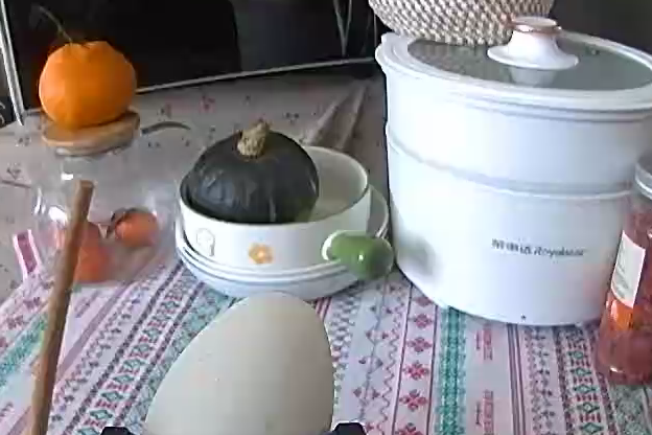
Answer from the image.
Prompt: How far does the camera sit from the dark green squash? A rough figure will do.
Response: 46 centimeters

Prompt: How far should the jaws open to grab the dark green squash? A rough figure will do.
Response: 10 centimeters

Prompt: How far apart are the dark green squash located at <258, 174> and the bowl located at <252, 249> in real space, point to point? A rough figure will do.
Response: 6 centimeters

